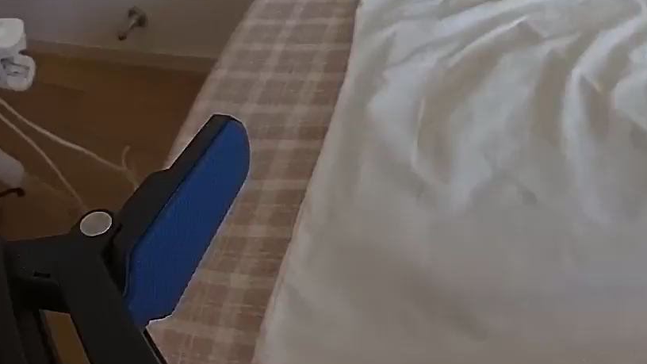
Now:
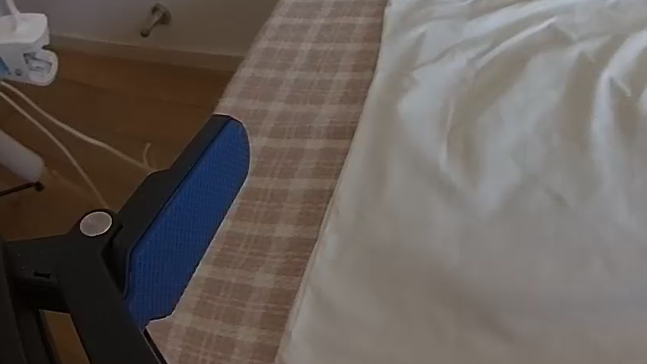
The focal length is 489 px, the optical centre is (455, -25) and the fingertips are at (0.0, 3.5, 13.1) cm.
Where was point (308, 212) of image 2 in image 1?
[281, 212]
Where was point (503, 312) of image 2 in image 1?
[475, 308]
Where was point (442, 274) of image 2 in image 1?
[413, 272]
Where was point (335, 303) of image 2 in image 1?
[309, 302]
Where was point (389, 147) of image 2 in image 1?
[361, 147]
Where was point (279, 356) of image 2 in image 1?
[256, 356]
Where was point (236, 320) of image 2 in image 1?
[214, 321]
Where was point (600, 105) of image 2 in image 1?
[571, 101]
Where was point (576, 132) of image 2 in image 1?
[546, 128]
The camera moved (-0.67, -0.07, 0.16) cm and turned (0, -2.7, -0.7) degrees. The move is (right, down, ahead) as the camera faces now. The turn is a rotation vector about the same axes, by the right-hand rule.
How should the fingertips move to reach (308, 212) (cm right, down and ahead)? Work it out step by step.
Match in image 1: (281, 212)
Lens distortion: too large to triangulate
Estimated depth: about 29.5 cm
Right of the camera: about -10.0 cm
Down from the camera: about 16.2 cm
Offset = (right, down, depth) - fingertips = (-10.0, 16.2, 29.5) - (0.0, 3.5, 13.1) = (-10.0, 12.7, 16.4) cm
Would closing now pinch that exact spot? no
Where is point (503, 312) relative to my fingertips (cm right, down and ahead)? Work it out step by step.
Match in image 1: (475, 308)
Lens distortion: too large to triangulate
Estimated depth: about 22.5 cm
Right of the camera: about 2.7 cm
Down from the camera: about 18.8 cm
Offset = (right, down, depth) - fingertips = (2.7, 18.8, 22.5) - (0.0, 3.5, 13.1) = (2.7, 15.3, 9.4) cm
Would closing now pinch that exact spot? no
